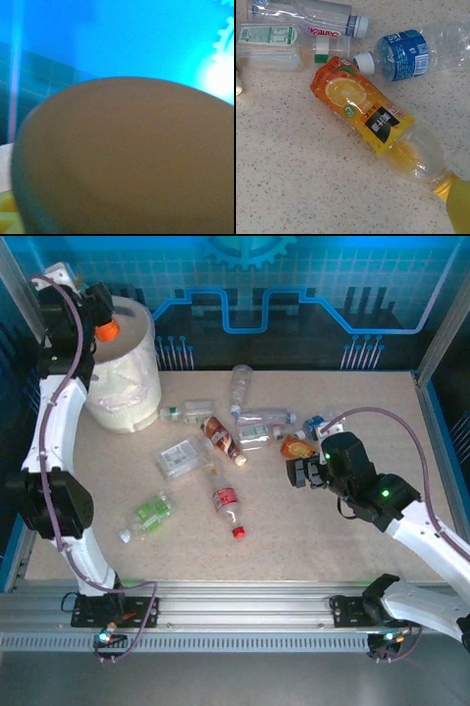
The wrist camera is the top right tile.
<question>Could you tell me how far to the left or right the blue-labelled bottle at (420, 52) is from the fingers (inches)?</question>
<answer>Right 5.1 inches.</answer>
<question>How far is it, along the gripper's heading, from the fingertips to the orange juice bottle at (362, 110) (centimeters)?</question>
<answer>19.0 centimeters.</answer>
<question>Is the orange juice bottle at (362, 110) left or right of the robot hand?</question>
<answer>Right.</answer>
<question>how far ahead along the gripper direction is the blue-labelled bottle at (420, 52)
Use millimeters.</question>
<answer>249 millimeters.</answer>
